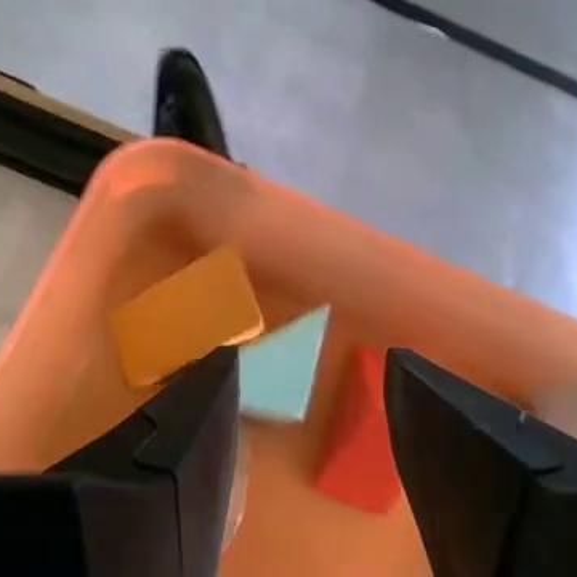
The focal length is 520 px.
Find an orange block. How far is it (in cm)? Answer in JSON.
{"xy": [193, 313], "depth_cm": 16.9}
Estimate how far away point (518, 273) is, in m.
1.319
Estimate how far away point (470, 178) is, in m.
1.374
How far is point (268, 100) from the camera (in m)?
1.305
